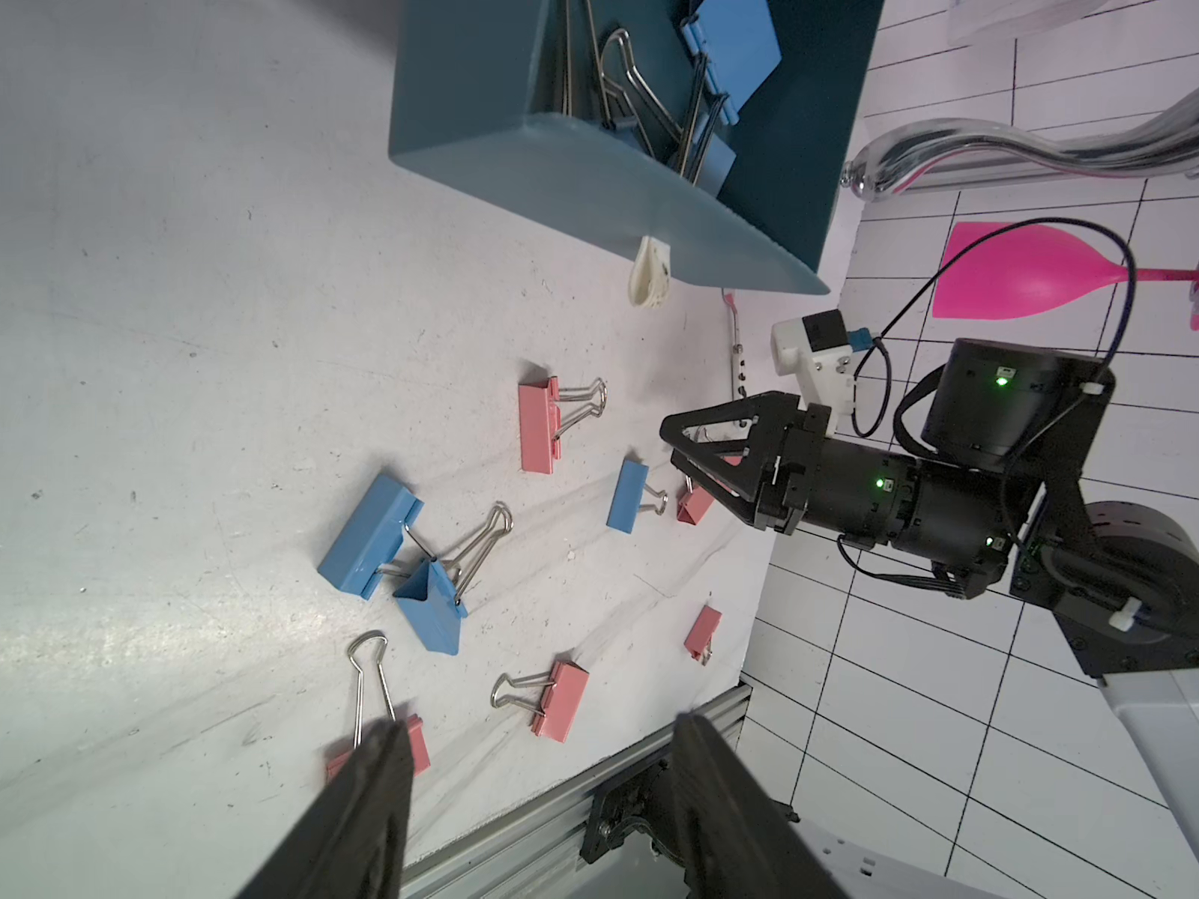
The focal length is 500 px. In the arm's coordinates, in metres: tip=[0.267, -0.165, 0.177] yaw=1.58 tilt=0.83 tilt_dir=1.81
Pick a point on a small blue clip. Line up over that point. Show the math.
Small blue clip: pixel (630, 488)
Spot straight below the gripper: (231, 502)
Error right in the image ≈ 0.274 m
Error up in the image ≈ -0.069 m (as if seen from straight overhead; perspective puts the point's pixel above the landing spot)
Image right, in the arm's axes = (cos(yaw), sin(yaw)) = (cos(1.58), sin(1.58)) = (-0.009, 1.000)
Image up, in the arm's axes = (-sin(yaw), cos(yaw)) = (-1.000, -0.009)
Move = error right × image right + error up × image up = 0.274 × (-0.009, 1.000) + (-0.069) × (-1.000, -0.009) = (0.067, 0.275) m
New position = tip + move = (0.267, -0.165) + (0.067, 0.275) = (0.334, 0.110) m
Distance to move = √(0.067² + 0.275²) = 0.283 m
Lined up already (within 0.02 m)? 0.283 ≥ 0.02, so no
